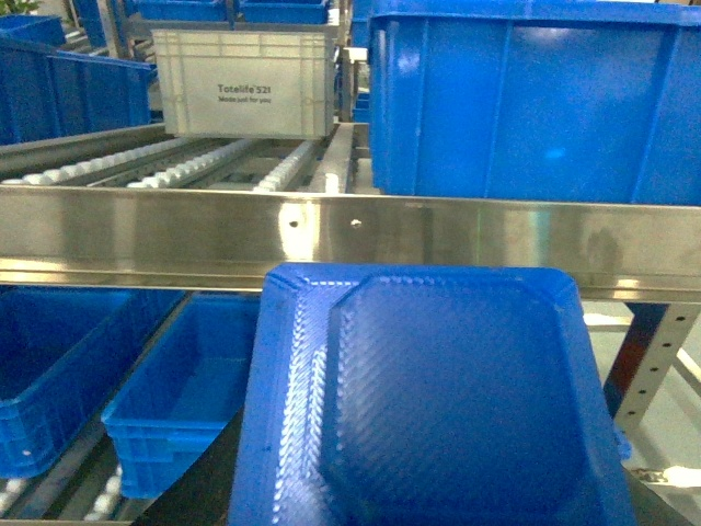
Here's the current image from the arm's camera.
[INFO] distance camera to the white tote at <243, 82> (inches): 38.1
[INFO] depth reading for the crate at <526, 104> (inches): 14.5
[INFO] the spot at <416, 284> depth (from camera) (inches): 3.0
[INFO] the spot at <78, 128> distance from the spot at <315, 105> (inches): 19.4
